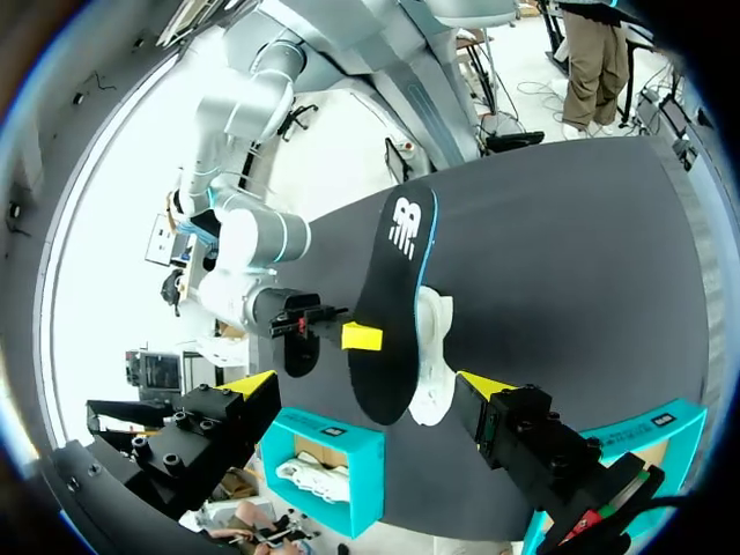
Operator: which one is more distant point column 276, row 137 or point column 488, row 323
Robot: From the camera's viewpoint, the farther of point column 276, row 137 and point column 488, row 323 is point column 276, row 137.
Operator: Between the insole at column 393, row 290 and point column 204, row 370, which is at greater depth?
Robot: Of the insole at column 393, row 290 and point column 204, row 370, the one farther from the camera is point column 204, row 370.
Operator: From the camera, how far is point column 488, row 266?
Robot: From the viewpoint of this photo, point column 488, row 266 is 1.5 ft away.
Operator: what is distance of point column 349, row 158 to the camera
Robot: Along the camera's viewing axis, point column 349, row 158 is 6.4 ft out.
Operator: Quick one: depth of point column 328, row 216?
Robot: Along the camera's viewing axis, point column 328, row 216 is 2.6 ft out.
